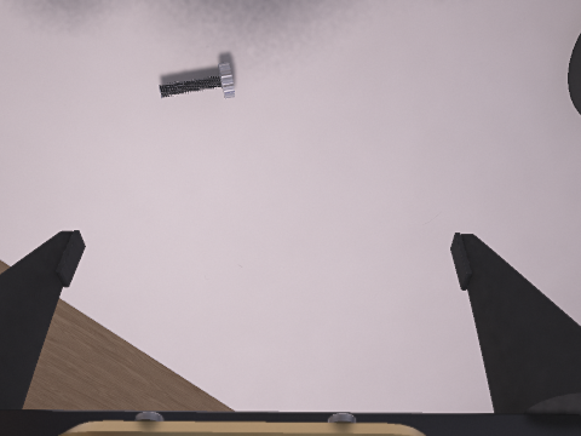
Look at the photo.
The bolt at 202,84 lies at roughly 28.6 cm from the camera.
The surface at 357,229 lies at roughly 35.6 cm from the camera.
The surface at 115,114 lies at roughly 29.5 cm from the camera.
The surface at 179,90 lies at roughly 28.4 cm from the camera.
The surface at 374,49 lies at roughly 30.9 cm from the camera.
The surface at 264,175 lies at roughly 32.7 cm from the camera.
